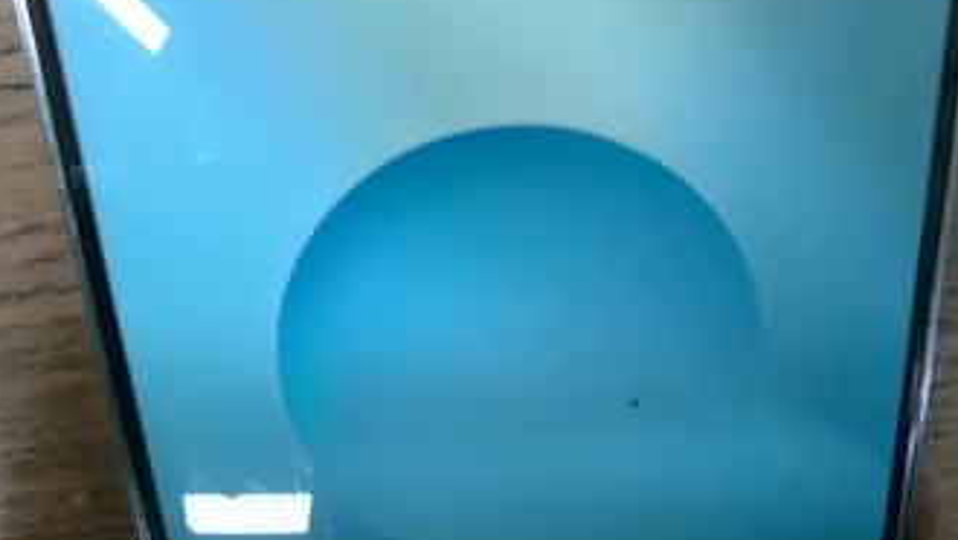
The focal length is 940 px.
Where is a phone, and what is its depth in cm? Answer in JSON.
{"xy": [503, 42], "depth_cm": 7.5}
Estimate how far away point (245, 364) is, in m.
0.085
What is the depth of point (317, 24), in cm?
7.4
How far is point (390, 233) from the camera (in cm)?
8.1
